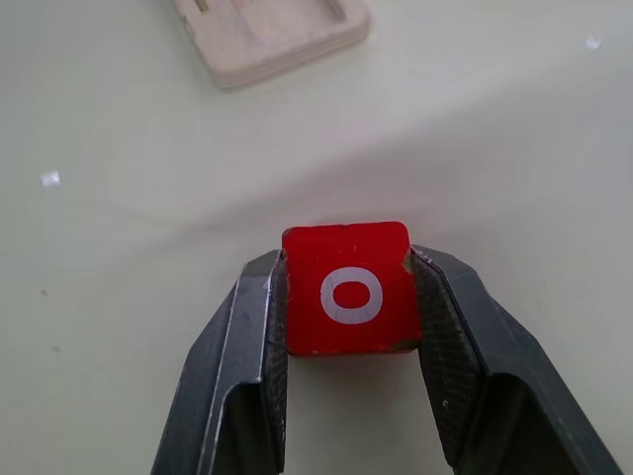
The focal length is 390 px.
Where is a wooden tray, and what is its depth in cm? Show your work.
Location: (247, 40)
Endpoints: (196, 43), (350, 43)
Span in the image = 350 - 196 = 154 px
Actual span: about 5.4 cm
Depth = focal length * actual span / span in the image = 390 * 5.4 / 154 = 13.7 cm
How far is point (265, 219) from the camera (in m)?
0.119
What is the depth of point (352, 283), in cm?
9.8
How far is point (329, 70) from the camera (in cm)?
13.8
